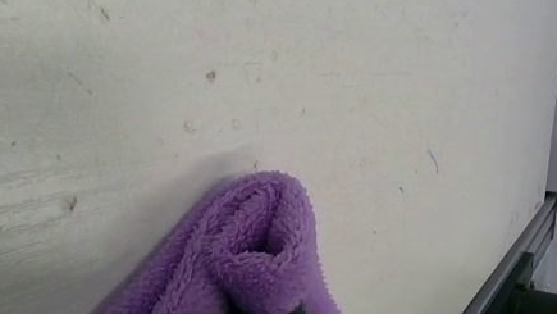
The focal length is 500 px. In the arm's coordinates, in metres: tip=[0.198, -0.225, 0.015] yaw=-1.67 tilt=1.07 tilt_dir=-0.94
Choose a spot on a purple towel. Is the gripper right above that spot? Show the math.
Purple towel: at (245, 249)
Where the gripper would land: (275, 298)
Gap right in the image ~ -0.021 m
Gap up in the image ~ 0.021 m
Image right, in the arm's axes = (cos(yaw), sin(yaw)) = (cos(-1.67), sin(-1.67)) = (-0.099, -0.995)
Image up, in the arm's axes = (-sin(yaw), cos(yaw)) = (0.995, -0.099)
Move = gap right * image right + gap up * image up = -0.021 * (-0.099, -0.995) + 0.021 * (0.995, -0.099) = (0.023, 0.019) m
Goal = tip + move = (0.198, -0.225) + (0.023, 0.019) = (0.221, -0.206) m
Distance to move = sqrt(0.023**2 + 0.019**2) = 0.030 m
Lined up (within 0.02 m)? 0.030 >= 0.02, so no
